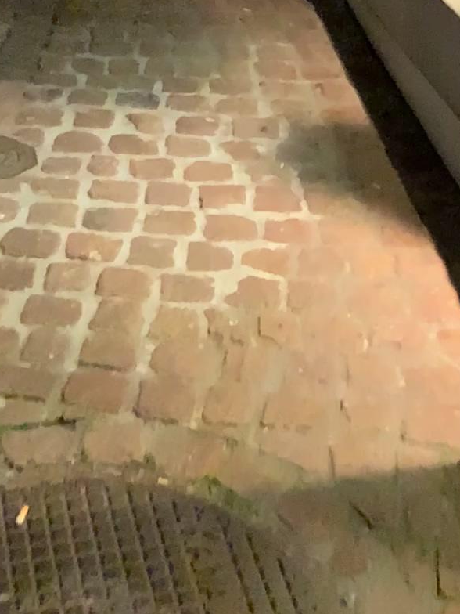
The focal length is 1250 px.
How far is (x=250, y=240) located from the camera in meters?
2.40

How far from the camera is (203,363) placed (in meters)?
2.07

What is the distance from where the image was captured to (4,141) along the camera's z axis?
267 cm

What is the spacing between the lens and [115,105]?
2.87m

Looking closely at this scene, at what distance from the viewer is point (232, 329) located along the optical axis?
7.07 ft

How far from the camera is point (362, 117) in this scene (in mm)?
2919

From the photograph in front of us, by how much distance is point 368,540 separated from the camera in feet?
5.73

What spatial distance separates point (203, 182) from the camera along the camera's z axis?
259cm

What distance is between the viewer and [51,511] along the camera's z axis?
1.76 m
